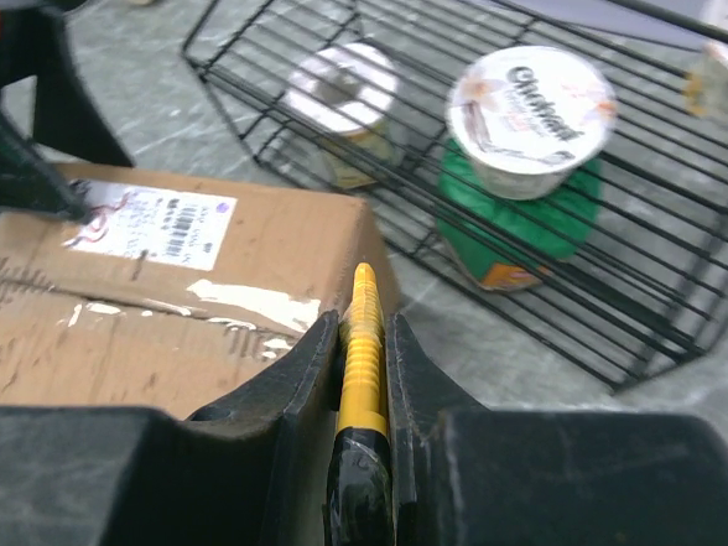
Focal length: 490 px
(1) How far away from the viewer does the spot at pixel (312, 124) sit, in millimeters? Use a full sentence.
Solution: From the lens, the spot at pixel (312, 124) is about 421 mm away.
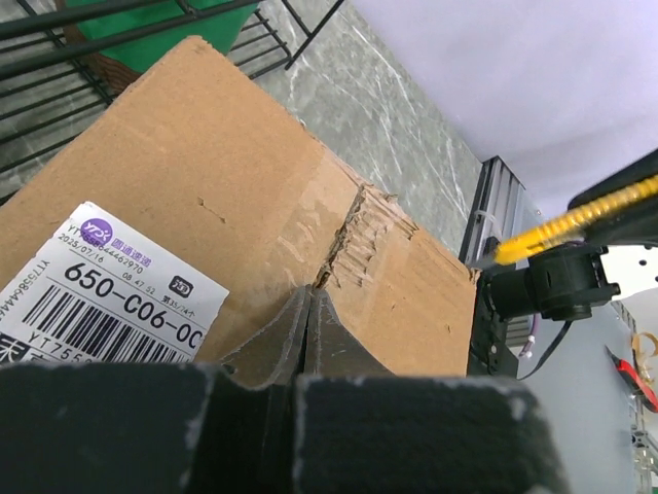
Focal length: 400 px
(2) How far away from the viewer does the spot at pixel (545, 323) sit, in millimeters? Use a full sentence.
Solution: From the lens, the spot at pixel (545, 323) is about 654 mm away.
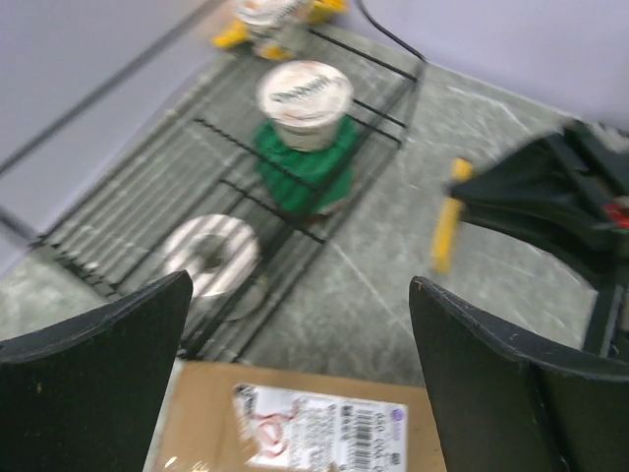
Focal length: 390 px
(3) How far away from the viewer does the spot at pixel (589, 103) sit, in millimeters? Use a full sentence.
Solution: From the lens, the spot at pixel (589, 103) is about 651 mm away.
